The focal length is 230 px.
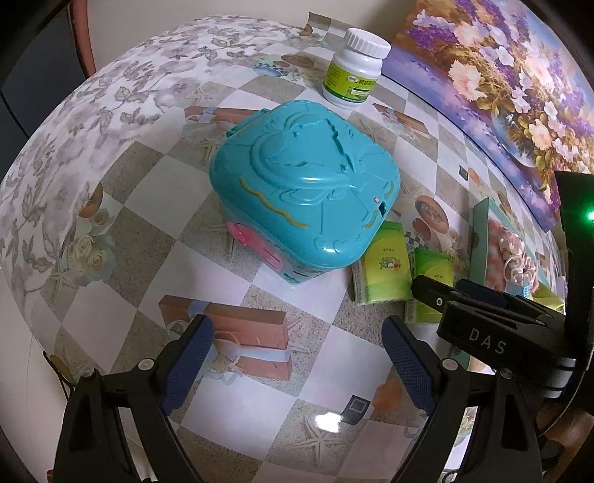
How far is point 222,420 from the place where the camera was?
125mm

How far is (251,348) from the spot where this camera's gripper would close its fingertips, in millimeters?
46

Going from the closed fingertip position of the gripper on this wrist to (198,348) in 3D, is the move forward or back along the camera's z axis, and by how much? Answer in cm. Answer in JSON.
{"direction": "back", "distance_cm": 4.2}

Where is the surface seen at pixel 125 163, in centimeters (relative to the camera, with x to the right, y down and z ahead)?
(-16.5, -8.9, 16.2)

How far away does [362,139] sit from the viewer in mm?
104

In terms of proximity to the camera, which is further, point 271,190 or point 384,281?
point 384,281

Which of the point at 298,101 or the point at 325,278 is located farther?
the point at 325,278

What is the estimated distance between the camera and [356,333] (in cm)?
16.5

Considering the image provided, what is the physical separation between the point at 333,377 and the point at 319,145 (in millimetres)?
153

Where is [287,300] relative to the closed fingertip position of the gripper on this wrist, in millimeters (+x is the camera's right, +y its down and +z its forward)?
(-6, -2, 31)

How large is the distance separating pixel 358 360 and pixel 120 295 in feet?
0.63

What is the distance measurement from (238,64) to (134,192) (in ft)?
0.78

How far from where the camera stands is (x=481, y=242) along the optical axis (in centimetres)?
19.8

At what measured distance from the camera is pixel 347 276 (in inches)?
6.93

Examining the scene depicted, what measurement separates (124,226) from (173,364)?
5.56 inches

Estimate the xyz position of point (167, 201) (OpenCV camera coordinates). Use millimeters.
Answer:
(-105, -44, 162)

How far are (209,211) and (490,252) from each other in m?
0.30

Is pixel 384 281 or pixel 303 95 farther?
pixel 303 95

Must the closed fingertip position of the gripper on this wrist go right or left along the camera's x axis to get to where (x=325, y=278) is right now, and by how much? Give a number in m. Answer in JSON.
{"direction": "right", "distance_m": 0.023}

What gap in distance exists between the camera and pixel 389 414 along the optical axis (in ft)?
0.49

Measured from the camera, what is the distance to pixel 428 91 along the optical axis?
284 millimetres

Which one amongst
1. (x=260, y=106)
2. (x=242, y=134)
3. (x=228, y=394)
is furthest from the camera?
(x=260, y=106)

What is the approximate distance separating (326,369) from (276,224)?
0.395 ft

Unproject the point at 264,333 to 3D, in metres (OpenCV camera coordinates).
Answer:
(-0.022, 0.054, 0.152)

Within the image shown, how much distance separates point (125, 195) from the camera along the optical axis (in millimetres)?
155

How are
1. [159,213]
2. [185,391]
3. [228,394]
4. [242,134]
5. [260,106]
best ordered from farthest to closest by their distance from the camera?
[260,106] → [159,213] → [228,394] → [242,134] → [185,391]

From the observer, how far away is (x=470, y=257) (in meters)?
0.21
